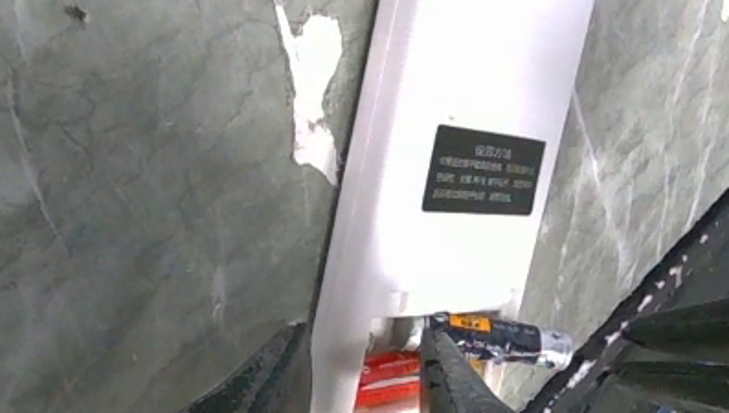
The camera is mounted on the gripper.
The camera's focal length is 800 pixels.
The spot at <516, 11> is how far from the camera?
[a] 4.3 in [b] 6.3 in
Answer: b
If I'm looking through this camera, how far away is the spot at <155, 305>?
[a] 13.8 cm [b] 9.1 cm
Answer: a
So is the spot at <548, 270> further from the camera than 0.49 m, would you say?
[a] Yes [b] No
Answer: b
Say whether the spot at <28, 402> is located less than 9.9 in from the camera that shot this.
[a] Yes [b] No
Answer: a
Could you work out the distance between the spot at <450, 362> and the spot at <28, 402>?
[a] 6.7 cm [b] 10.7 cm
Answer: a
